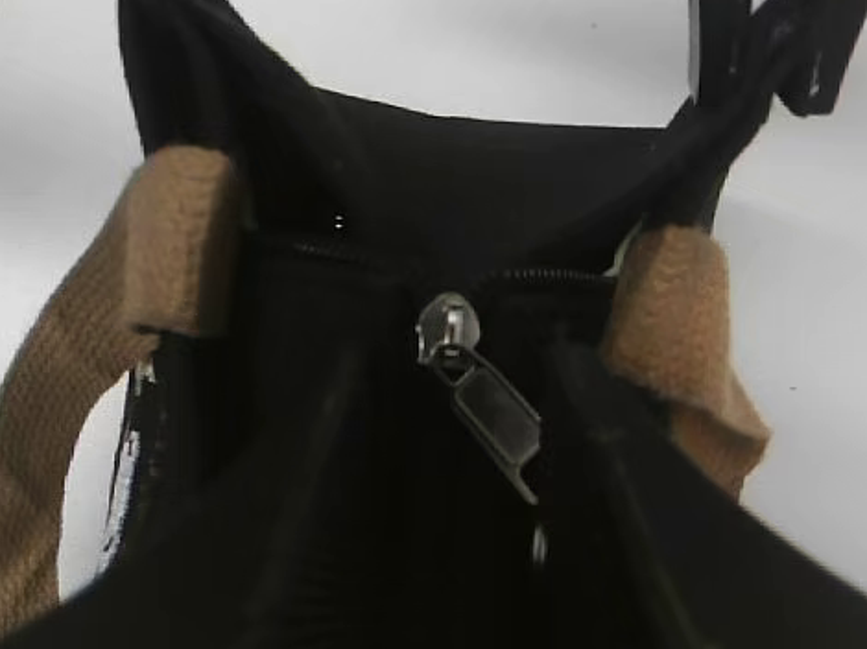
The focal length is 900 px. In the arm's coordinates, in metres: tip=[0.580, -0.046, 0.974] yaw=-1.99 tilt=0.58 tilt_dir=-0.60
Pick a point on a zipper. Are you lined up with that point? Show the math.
Zipper: pixel (486, 380)
Spot straight below the gripper: (460, 425)
Gap right in the image ≈ 0.003 m
Gap up in the image ≈ 0.006 m
Image right, in the arm's axes = (cos(yaw), sin(yaw)) = (cos(-1.99), sin(-1.99)) = (-0.407, -0.913)
Image up, in the arm's axes = (-sin(yaw), cos(yaw)) = (0.913, -0.407)
Move = gap right × image right + gap up × image up = 0.003 × (-0.407, -0.913) + 0.006 × (0.913, -0.407) = (0.004, -0.005) m
Goal = tip + move = (0.580, -0.046) + (0.004, -0.005) = (0.584, -0.051) m
Distance to move = √(0.004² + (-0.005)²) = 0.006 m
Lined up (within 0.02 m)? 0.006 < 0.02, so yes
